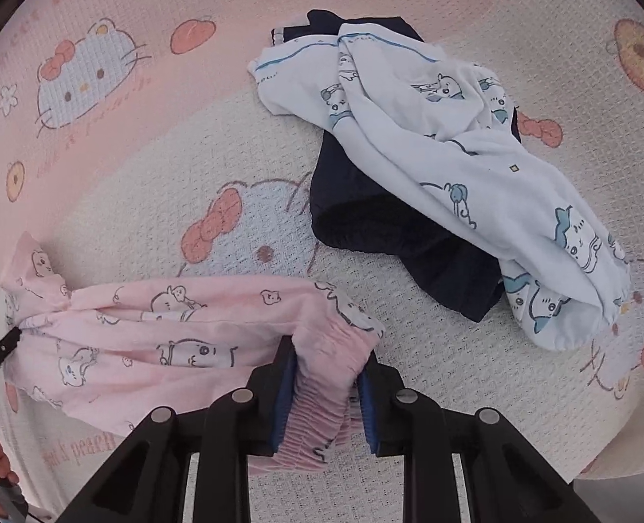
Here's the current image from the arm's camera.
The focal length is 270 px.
i need the depth for the point at 295,403
=> Around 10.1 cm
What's the straight distance from the point at 278,411 over to the point at 295,403?
=> Around 2.8 cm
Verify: the point at 240,439 has smaller depth from the camera than the point at 202,105. Answer yes or no.
=> Yes
Please estimate how far the point at 202,105 lies from the point at 239,127.
=> Around 5.7 cm
Can you see whether the point at 239,127 or the point at 278,411 is farther from the camera?
=> The point at 239,127
Depth ordering question: the point at 178,120 in front of the point at 288,263 relative to the camera? Answer yes or no.
=> No
What is the true 3D distance from the point at 288,263 to the point at 178,120?
=> Around 16.6 cm
